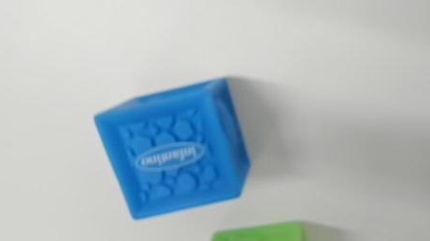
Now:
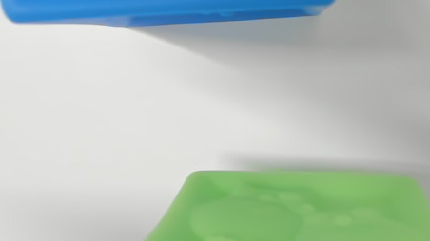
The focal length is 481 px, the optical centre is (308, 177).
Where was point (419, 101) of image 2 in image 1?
[303, 196]
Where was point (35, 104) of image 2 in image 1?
[130, 226]
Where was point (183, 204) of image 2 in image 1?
out of view
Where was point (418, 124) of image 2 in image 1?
[305, 206]
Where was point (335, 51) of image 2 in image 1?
[260, 181]
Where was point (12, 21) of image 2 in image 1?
[136, 220]
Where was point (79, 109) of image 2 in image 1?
[150, 225]
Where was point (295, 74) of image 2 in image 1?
[244, 193]
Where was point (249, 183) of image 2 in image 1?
out of view
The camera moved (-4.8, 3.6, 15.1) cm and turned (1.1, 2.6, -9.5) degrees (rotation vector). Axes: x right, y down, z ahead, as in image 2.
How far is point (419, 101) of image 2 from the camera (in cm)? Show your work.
Match in image 1: (303, 196)
Lens distortion: small
Corrected for the turn = (303, 196) rotated by (-1.1, -2.6, 9.5) degrees = (277, 202)
Parallax in x = 277 - 419 = -142 px
Pixels from centre = 277 - 308 = -31 px
Depth = (focal length * move right - pixels from centre * move ahead) / parallax = (481 * (-4.8) - (-31) * 15.1) / (-142) = (-2308.8 - (-468.1)) / (-142) = -1840.7 / (-142) = 13.0 cm
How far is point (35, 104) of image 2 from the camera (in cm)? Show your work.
Match in image 1: (130, 226)
Lens distortion: small
Corrected for the turn = (130, 226) rotated by (-1.1, -2.6, 9.5) degrees = (98, 204)
Parallax in y = 204 - 104 = 100 px
Pixels from centre = 204 - 177 = 27 px
Depth = (focal length * move down - pixels from centre * move ahead) / parallax = (481 * 3.6 - 27 * 15.1) / 100 = (1731.6 - 407.7) / 100 = 1323.9 / 100 = 13.2 cm
